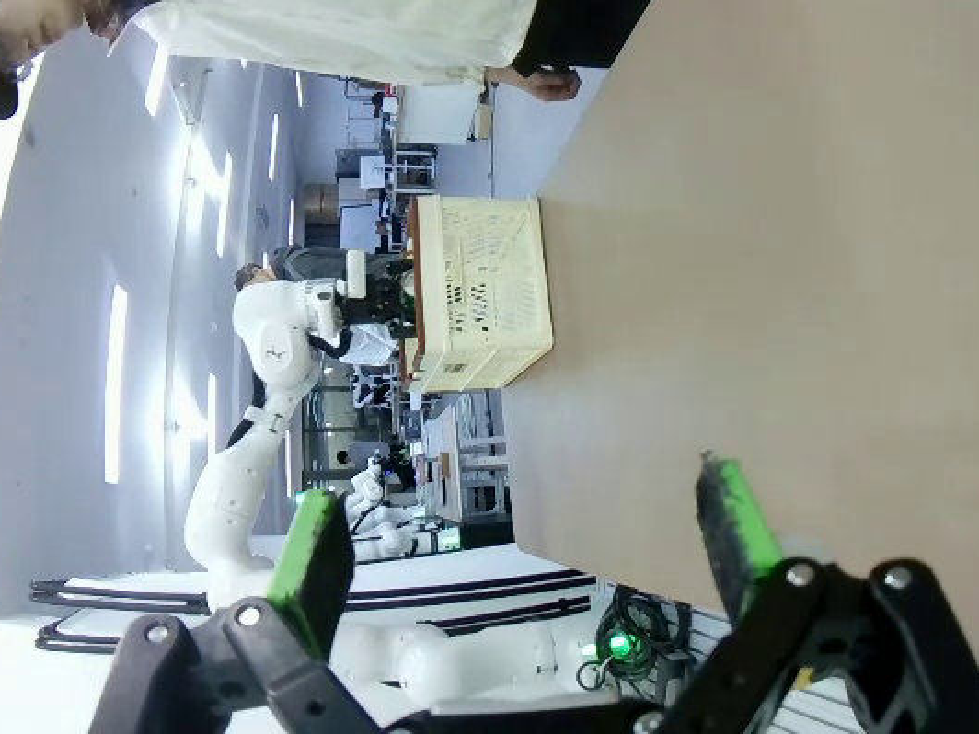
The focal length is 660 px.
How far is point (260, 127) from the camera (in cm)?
522.6
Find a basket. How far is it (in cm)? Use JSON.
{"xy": [481, 247], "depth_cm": 102.8}
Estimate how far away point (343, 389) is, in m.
6.05
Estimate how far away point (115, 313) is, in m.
3.04
